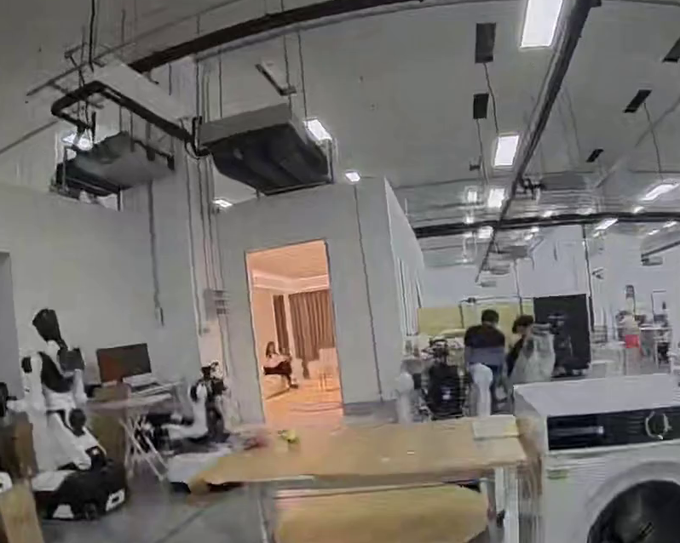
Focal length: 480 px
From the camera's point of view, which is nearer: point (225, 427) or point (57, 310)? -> I'd say point (225, 427).
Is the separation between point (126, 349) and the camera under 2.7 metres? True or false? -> False.
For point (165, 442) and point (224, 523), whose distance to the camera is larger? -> point (165, 442)
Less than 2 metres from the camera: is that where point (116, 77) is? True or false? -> False.
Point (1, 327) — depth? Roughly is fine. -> Roughly 4.1 metres.
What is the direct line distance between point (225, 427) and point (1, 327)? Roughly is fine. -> 2.6 metres
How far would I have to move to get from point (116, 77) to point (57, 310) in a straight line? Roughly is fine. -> I get 2.4 metres.
